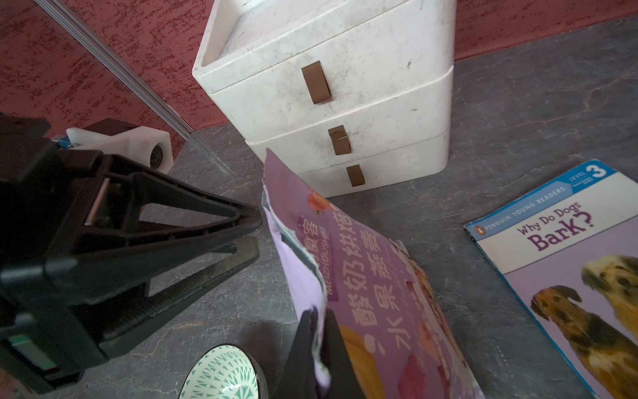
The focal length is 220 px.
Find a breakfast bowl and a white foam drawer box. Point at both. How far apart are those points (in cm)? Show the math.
Breakfast bowl: at (224, 374), depth ~ 29.3 cm
White foam drawer box: at (345, 68), depth ~ 22.7 cm
Gap across the image ~ 37.0 cm
Depth gap = 29.3 - 22.7 = 6.6 cm
Straight-line distance = sqrt(gap across the image**2 + depth gap**2) = sqrt(37.0**2 + 6.6**2) = 37.6 cm
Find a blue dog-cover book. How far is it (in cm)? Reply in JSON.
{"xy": [570, 276], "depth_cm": 22.3}
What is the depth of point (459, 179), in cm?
32.8
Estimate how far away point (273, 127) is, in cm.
29.0
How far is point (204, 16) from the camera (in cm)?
51.5
